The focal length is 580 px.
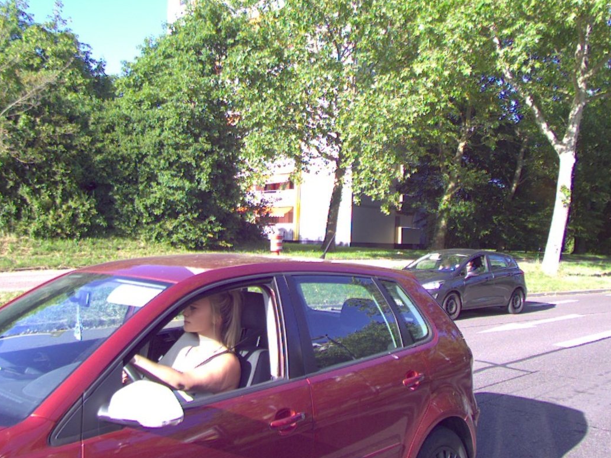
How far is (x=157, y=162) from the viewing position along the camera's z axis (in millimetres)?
21650

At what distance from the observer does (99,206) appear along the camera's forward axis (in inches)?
840

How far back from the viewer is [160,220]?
21.7 meters

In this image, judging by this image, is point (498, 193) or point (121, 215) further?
point (498, 193)

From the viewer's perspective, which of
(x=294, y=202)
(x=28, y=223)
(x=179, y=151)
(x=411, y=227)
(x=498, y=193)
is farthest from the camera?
(x=411, y=227)

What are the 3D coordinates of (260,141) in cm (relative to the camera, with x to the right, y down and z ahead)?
(-171, -309, 2129)

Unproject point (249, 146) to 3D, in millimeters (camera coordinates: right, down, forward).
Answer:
(-2156, -2962, 21681)

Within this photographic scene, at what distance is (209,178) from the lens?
2253 cm

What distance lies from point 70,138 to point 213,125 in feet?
18.6

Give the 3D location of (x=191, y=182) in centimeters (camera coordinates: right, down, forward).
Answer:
(-450, -178, 2243)

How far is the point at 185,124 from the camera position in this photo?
22619 mm

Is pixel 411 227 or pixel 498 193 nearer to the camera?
pixel 498 193

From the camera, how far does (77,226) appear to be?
1969 centimetres

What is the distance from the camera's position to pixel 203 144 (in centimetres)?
2255

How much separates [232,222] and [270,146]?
165 inches

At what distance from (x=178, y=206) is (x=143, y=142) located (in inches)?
109

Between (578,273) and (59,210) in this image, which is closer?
(59,210)

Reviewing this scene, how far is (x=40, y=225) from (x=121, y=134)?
203 inches

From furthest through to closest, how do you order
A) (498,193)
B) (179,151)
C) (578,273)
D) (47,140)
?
(498,193) → (578,273) → (179,151) → (47,140)

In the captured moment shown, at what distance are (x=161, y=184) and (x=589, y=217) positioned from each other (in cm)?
3535

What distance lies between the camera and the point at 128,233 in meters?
21.0

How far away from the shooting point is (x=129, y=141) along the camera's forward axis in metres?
21.6

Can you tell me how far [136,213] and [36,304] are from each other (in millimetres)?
19347
